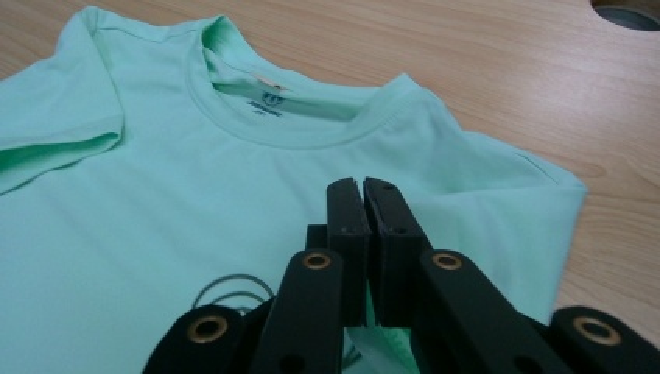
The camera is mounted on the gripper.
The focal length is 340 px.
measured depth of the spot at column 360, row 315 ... 7.8 cm
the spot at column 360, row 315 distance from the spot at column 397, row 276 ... 1.3 cm
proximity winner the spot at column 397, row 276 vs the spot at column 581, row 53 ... The spot at column 397, row 276
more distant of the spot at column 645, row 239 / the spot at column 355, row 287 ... The spot at column 645, row 239
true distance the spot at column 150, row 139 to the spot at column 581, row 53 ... 23.4 cm
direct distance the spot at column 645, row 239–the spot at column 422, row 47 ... 13.8 cm
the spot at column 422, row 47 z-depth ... 19.5 cm
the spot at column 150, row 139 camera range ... 17.6 cm
